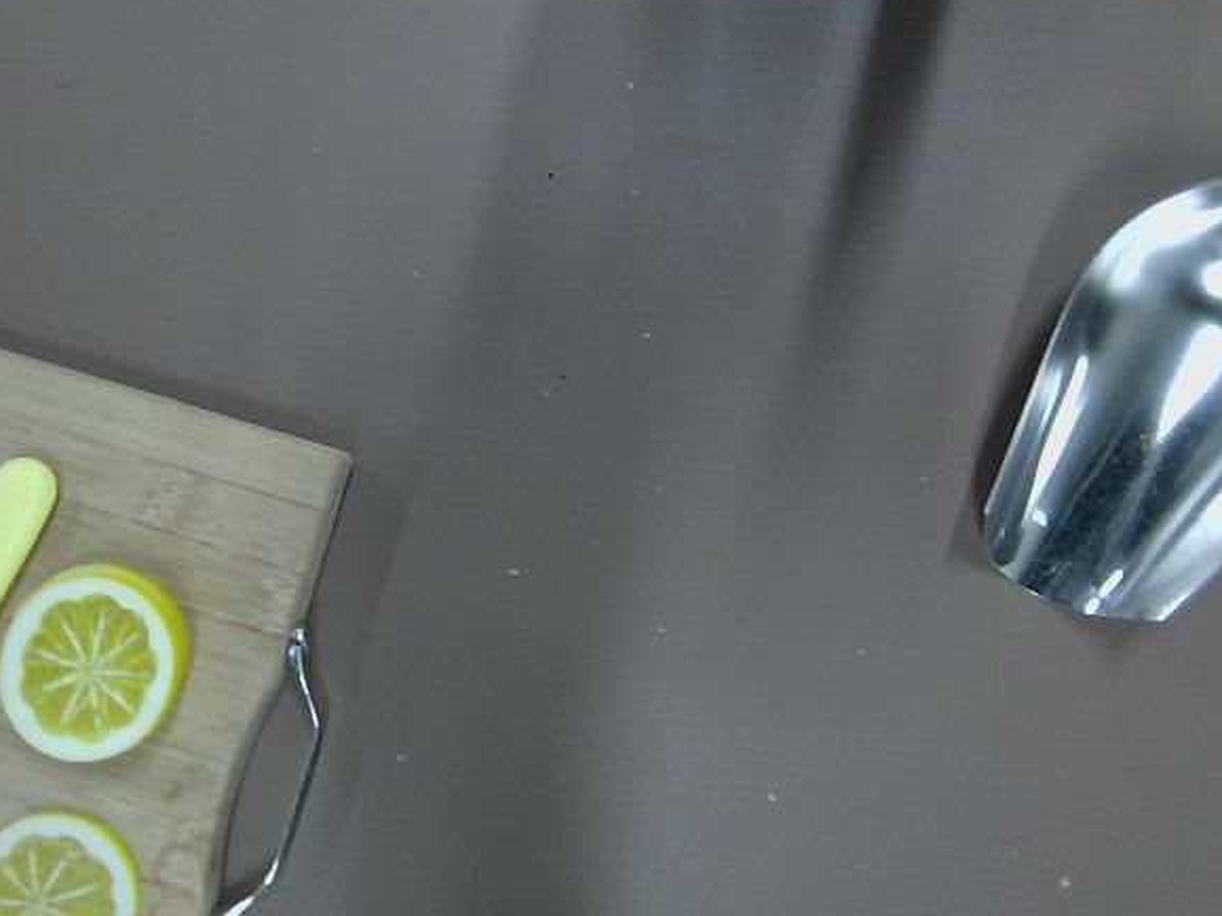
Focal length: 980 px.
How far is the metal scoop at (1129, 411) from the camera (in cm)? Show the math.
Actual span ~ 12.9 cm
Edges: (1129, 224), (1129, 617)
Span in pixels = 617 - 224 = 393 px
Distance = focal length * actual span / span in pixels = 980 * 12.9 / 393 = 32.2 cm
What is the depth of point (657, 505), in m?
0.344
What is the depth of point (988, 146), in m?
0.348
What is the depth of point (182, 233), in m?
0.355
